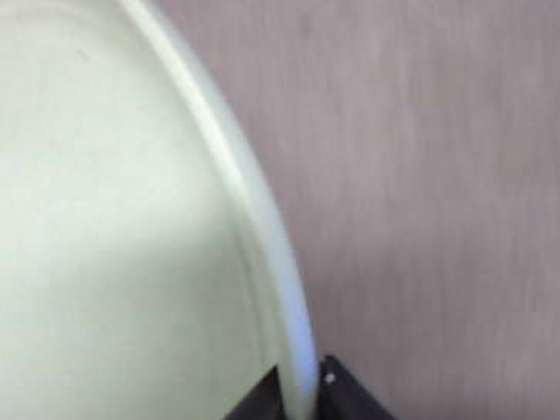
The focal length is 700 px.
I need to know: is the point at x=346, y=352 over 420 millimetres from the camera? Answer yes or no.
no
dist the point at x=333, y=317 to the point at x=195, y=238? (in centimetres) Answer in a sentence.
The vector from the point at x=333, y=317 to the point at x=195, y=238 has a length of 19.2 centimetres.
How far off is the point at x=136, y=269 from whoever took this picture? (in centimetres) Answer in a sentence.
From where the picture was taken, the point at x=136, y=269 is about 15.7 centimetres away.
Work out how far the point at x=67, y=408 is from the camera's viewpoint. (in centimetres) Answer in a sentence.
Relative to the camera, the point at x=67, y=408 sits at a depth of 18.0 centimetres.
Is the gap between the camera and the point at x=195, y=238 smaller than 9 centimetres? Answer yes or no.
no
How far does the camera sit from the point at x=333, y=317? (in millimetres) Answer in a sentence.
Seen from the camera, the point at x=333, y=317 lies at a depth of 325 millimetres.
